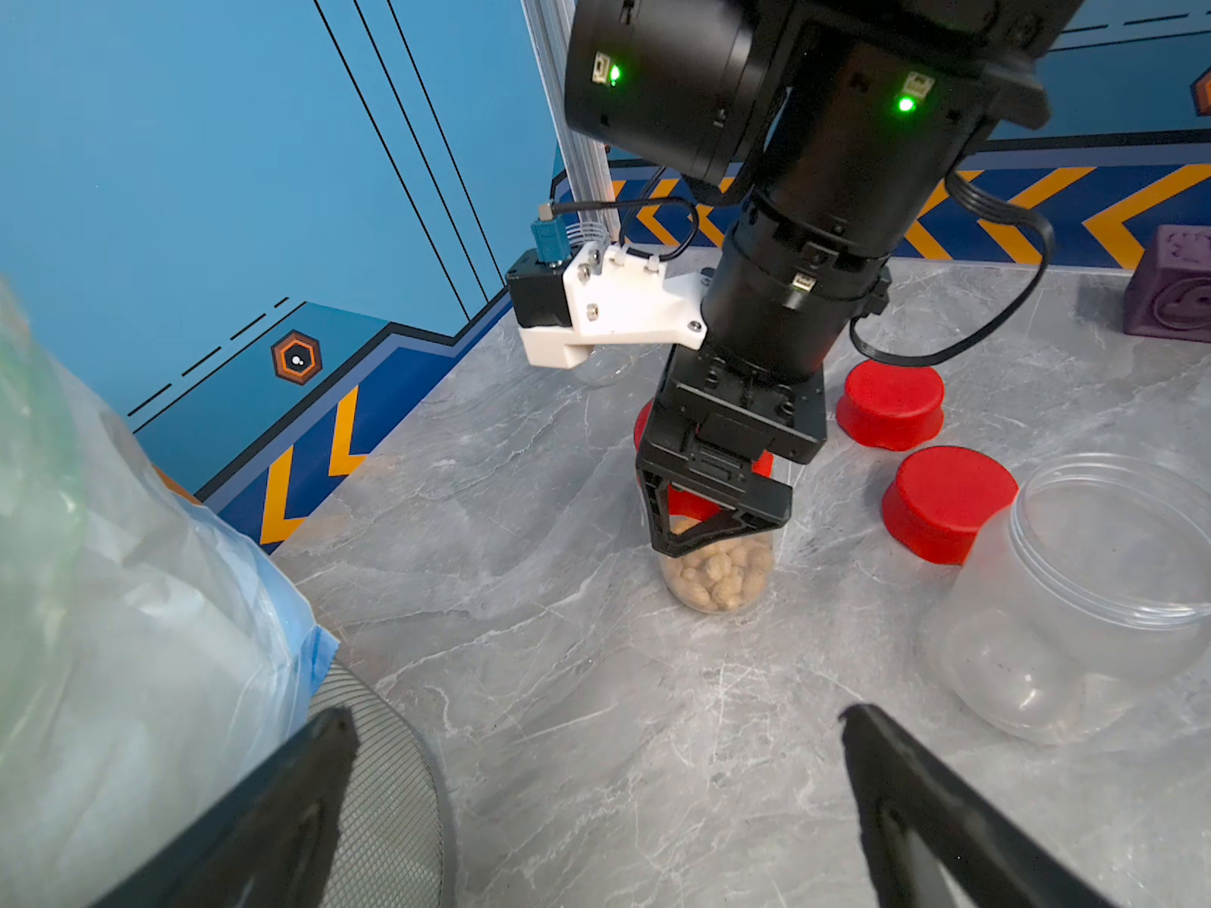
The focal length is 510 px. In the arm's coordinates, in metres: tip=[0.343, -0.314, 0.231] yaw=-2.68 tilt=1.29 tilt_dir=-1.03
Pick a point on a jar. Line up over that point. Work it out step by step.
Jar: at (1100, 574)
Going straight down, the gripper lands at: (715, 902)
Gap right in the image ≈ 0.157 m
Gap up in the image ≈ 0.067 m
Image right, in the arm's axes = (cos(yaw), sin(yaw)) = (cos(-2.68), sin(-2.68)) = (-0.895, -0.445)
Image up, in the arm's axes = (-sin(yaw), cos(yaw)) = (0.445, -0.895)
Move = gap right × image right + gap up × image up = 0.157 × (-0.895, -0.445) + 0.067 × (0.445, -0.895) = (-0.111, -0.130) m
Goal = tip + move = (0.343, -0.314) + (-0.111, -0.130) = (0.232, -0.444) m
Length of the move = √((-0.111)² + (-0.130)²) = 0.171 m
Lined up before the move (within 0.02 m)? 0.171 ≥ 0.02, so no
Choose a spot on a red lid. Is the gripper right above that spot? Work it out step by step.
Red lid: at (954, 486)
Going straight down, the gripper lands at: (715, 902)
Gap right in the image ≈ 0.178 m
Gap up in the image ≈ 0.177 m
Image right, in the arm's axes = (cos(yaw), sin(yaw)) = (cos(-2.68), sin(-2.68)) = (-0.895, -0.445)
Image up, in the arm's axes = (-sin(yaw), cos(yaw)) = (0.445, -0.895)
Move = gap right × image right + gap up × image up = 0.178 × (-0.895, -0.445) + 0.177 × (0.445, -0.895) = (-0.081, -0.238) m
Goal = tip + move = (0.343, -0.314) + (-0.081, -0.238) = (0.262, -0.552) m
Length of the move = √((-0.081)² + (-0.238)²) = 0.251 m
Lined up (within 0.02 m)? 0.251 ≥ 0.02, so no
